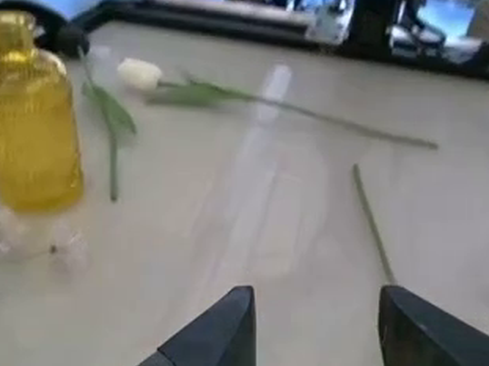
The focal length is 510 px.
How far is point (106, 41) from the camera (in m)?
0.640
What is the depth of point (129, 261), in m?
0.338
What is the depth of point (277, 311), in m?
0.315
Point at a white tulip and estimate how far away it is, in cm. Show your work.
Pixel: (140, 76)
Edge pixels: (117, 68), (159, 80)
Size in the image = √((159 − 117)² + (80 − 68)²) = 44 px
Actual size ≈ 4.4 cm
Distance from the camera = focal length × actual size / size in the image = 510 × 4.4 / 44 = 51.0 cm
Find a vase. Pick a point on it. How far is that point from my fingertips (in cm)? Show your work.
Where the fingertips would meet: pixel (317, 312), depth ≈ 11.0 cm
Vase: pixel (27, 115), depth ≈ 32.3 cm
Ahead = object depth − fingertip depth = 32.3 − 11.0 = 21.3 cm
Right of the fingertips ≈ -16.5 cm
Down from the fingertips ≈ -8.8 cm
Straight-line distance = √(ahead² + right² + down²) = √(21.3² + (-16.5)² + (-8.8)²) = 28.3 cm
